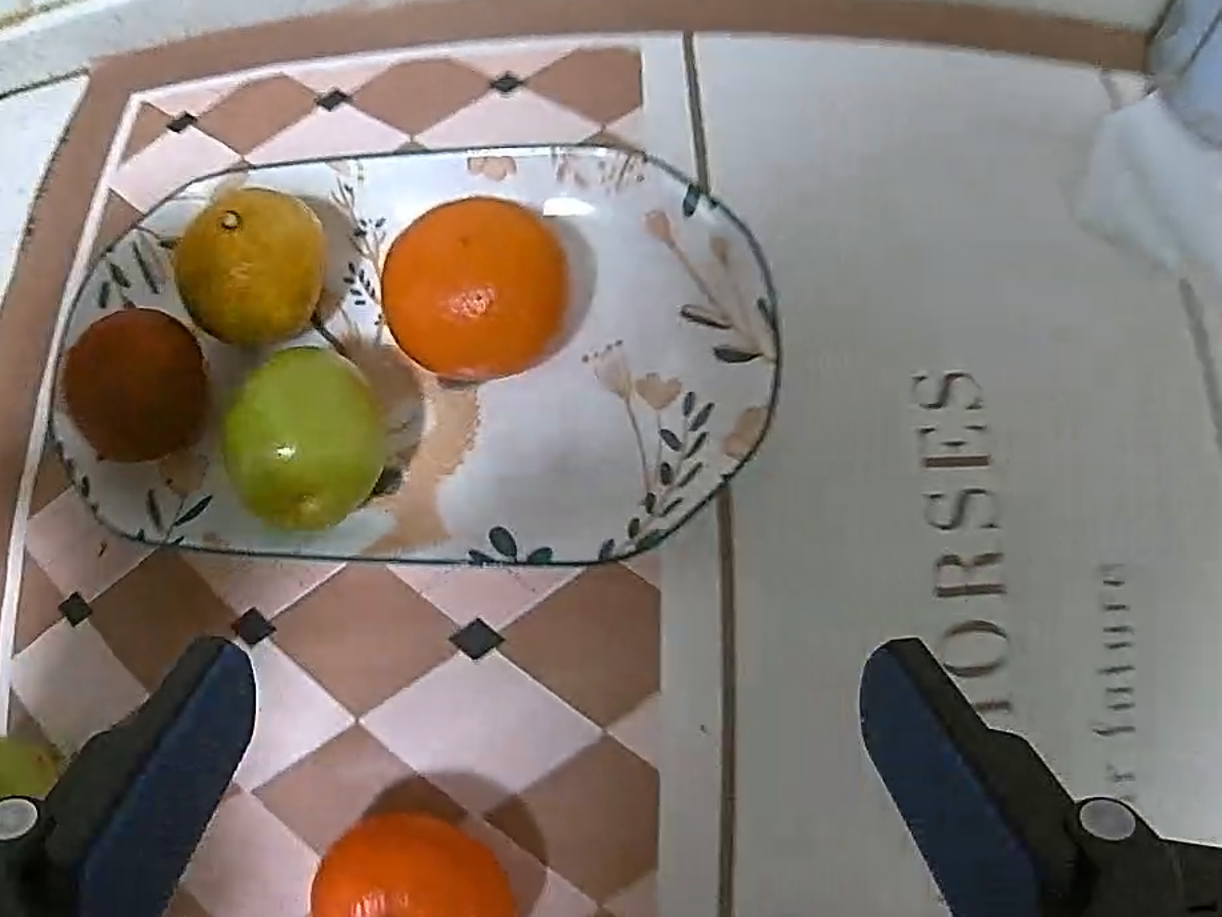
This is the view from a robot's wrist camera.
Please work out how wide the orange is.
0.061 m
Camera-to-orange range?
0.256 m
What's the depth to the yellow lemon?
0.264 m
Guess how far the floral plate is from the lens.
0.295 m
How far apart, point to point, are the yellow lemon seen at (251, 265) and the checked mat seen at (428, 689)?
0.156 m
